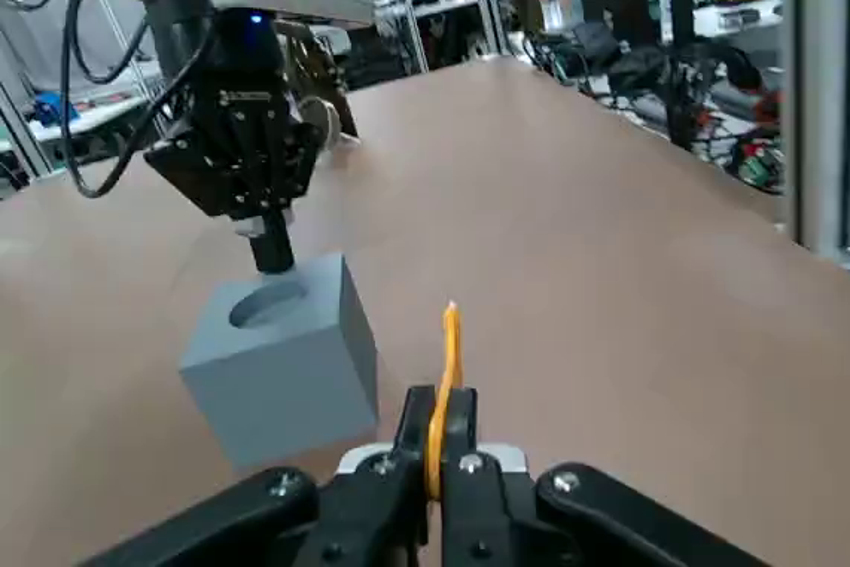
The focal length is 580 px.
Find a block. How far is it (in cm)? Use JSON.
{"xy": [285, 360], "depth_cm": 31.3}
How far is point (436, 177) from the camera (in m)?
0.723
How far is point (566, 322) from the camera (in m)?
0.402
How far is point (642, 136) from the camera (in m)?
0.698
